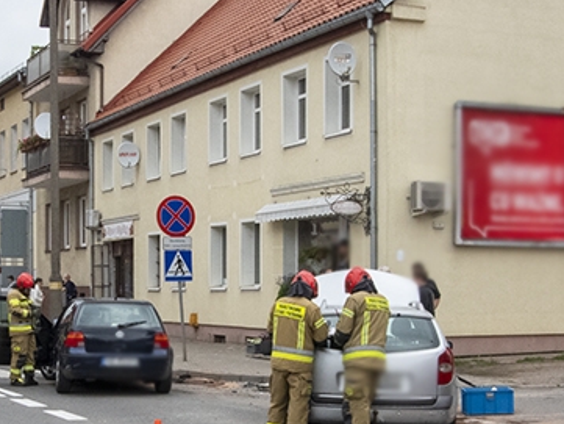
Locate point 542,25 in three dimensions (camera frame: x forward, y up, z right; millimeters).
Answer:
(23788, 3364, 4734)

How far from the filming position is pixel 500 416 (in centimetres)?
1539

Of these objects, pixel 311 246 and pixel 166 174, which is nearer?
pixel 311 246

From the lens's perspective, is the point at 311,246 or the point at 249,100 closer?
the point at 311,246

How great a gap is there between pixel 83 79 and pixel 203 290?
37.8ft

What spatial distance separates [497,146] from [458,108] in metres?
1.84

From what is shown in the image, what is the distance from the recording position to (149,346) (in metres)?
18.2

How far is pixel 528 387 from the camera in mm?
18769

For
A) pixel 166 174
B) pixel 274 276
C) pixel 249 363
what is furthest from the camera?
pixel 166 174

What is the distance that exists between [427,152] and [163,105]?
43.7 feet

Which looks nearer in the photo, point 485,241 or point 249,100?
point 485,241

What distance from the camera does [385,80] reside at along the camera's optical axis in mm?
23567

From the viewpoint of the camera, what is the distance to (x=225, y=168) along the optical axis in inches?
1179

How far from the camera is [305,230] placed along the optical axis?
86.0ft

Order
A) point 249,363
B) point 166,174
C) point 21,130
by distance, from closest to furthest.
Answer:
point 249,363 → point 166,174 → point 21,130

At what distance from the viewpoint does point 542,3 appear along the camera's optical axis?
24.0m

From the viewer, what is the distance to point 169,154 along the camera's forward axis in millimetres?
33162

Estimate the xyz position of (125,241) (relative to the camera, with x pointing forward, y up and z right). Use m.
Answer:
(36.78, -0.86, -4.57)

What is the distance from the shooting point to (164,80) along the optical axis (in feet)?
113

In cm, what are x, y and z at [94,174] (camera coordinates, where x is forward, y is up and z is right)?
(3928, 117, -585)

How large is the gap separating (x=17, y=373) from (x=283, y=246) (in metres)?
8.58

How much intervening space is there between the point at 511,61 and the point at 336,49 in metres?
3.14

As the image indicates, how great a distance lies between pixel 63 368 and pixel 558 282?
980 centimetres
